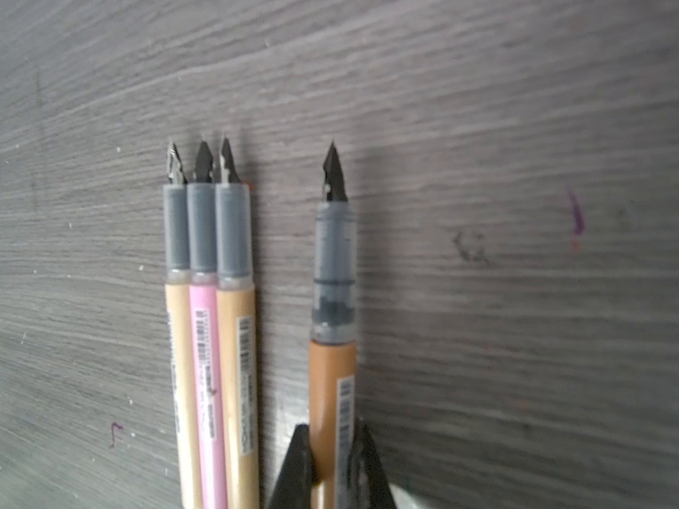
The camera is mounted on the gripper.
Operator: How far is the spot at (x=521, y=156) away from the spot at (x=315, y=452) in cm?
Robot: 8.0 cm
Operator: From the viewpoint of this shot, is the spot at (x=512, y=204) under 3.1 cm away? Write 1 for yes and 0 for no.
Robot: 0
Operator: How far does the camera sit from the spot at (x=119, y=5) in cm?
Robot: 12.7 cm
Operator: Between the spot at (x=512, y=204) and the spot at (x=418, y=42), how far is it in cm?
Robot: 4.4 cm
